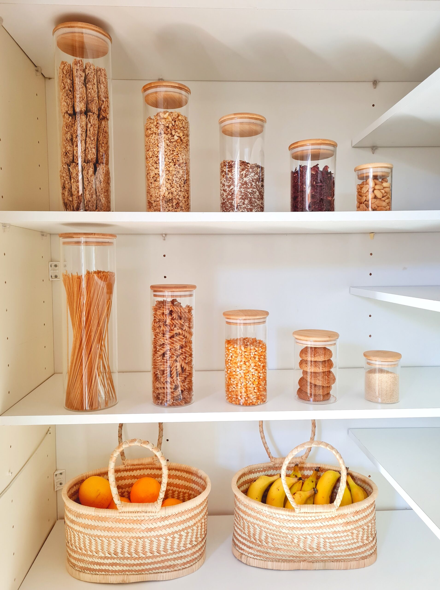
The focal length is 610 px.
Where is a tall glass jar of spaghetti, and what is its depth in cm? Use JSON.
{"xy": [89, 321], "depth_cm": 107.0}
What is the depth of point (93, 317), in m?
1.073
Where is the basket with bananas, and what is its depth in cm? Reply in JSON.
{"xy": [303, 512], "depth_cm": 113.4}
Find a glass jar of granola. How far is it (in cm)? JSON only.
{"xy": [167, 146], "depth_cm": 105.4}
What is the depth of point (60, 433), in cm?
132.9
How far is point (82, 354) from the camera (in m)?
1.071
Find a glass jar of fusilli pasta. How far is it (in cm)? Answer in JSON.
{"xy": [172, 344], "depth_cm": 109.0}
